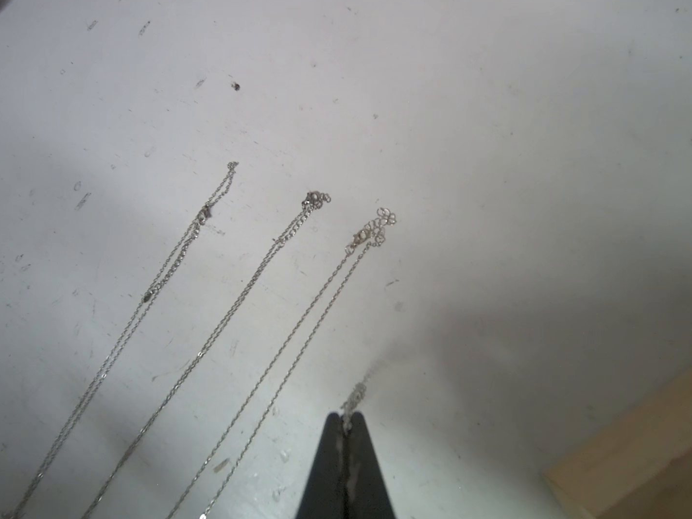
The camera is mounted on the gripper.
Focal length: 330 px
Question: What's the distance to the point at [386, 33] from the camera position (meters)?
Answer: 0.196 meters

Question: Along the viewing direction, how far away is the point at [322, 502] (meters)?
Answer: 0.066 meters

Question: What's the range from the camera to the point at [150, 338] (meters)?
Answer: 0.170 meters

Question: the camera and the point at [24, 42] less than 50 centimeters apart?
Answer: yes

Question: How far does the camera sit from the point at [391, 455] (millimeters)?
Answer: 149 millimeters

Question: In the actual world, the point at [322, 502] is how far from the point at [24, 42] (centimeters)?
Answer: 32.7 centimeters

